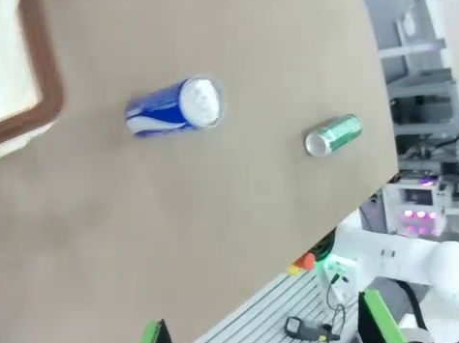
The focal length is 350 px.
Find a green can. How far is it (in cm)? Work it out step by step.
Location: (333, 135)
Opposite edges: (326, 124), (340, 146)
Size in pixels = √((340 − 326)² + (146 − 124)²) = 26 px
Physical size ≈ 4.8 cm
Distance = focal length × physical size / size in pixels = 350 × 4.8 / 26 = 64.6 cm
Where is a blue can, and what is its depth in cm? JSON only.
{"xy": [172, 108], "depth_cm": 32.0}
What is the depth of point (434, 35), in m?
3.57
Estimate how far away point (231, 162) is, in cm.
51.9
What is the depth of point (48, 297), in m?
0.35
